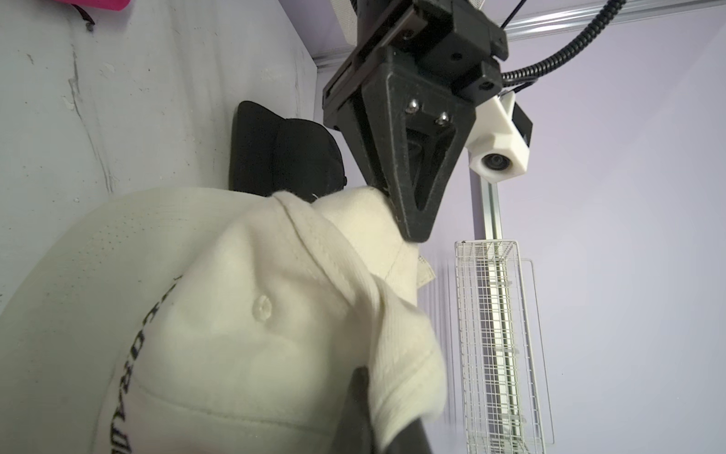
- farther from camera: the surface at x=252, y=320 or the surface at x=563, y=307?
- the surface at x=563, y=307
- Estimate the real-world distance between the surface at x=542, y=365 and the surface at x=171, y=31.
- about 69.0cm
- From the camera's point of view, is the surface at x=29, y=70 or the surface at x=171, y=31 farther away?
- the surface at x=171, y=31
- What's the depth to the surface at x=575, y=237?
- about 53.7cm
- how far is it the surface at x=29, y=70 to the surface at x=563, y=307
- about 70.0cm
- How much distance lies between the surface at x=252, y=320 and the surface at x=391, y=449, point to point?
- about 7.1cm
